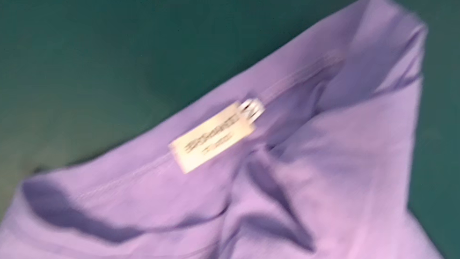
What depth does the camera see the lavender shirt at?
18 centimetres.
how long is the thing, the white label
5 centimetres.
